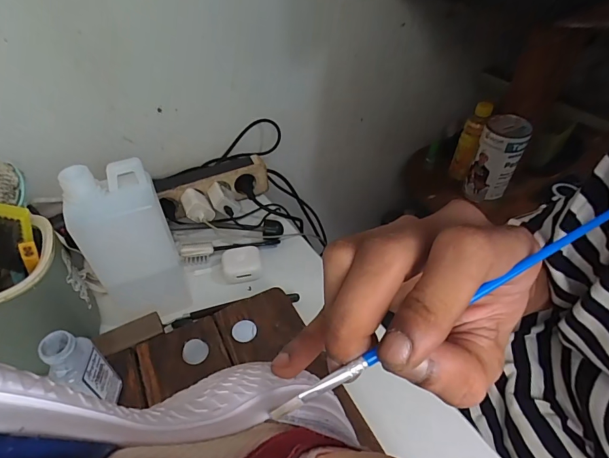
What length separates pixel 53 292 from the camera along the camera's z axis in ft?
1.240

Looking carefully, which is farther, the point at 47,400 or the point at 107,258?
the point at 107,258

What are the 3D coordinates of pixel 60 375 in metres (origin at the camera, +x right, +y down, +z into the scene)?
(-0.199, 0.119, 0.290)

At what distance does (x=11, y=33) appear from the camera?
46.9 cm

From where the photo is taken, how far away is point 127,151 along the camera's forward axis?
2.082 feet

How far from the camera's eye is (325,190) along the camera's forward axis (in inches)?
44.03

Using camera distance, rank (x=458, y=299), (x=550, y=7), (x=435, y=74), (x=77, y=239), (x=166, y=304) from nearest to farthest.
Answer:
1. (x=458, y=299)
2. (x=77, y=239)
3. (x=166, y=304)
4. (x=550, y=7)
5. (x=435, y=74)

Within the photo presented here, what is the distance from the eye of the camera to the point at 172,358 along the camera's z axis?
38.5cm

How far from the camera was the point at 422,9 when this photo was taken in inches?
32.04

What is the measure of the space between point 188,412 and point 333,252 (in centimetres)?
8.0

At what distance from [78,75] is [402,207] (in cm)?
93.5

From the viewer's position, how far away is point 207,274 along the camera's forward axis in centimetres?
53.0

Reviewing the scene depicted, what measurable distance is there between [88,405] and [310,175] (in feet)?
3.298

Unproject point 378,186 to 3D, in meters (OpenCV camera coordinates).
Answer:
(0.215, -0.121, 1.149)

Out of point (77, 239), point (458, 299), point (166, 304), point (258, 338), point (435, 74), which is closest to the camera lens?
point (458, 299)

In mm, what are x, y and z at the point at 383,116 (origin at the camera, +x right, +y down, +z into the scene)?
(200, -286, 1019)

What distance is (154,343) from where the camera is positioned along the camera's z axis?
0.403 metres

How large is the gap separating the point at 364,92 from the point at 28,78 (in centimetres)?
68.1

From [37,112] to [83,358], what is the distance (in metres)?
0.407

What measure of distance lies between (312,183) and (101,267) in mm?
764

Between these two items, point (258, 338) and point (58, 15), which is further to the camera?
point (58, 15)

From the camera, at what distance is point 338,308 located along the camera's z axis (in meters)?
0.143

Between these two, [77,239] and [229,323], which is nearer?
[77,239]
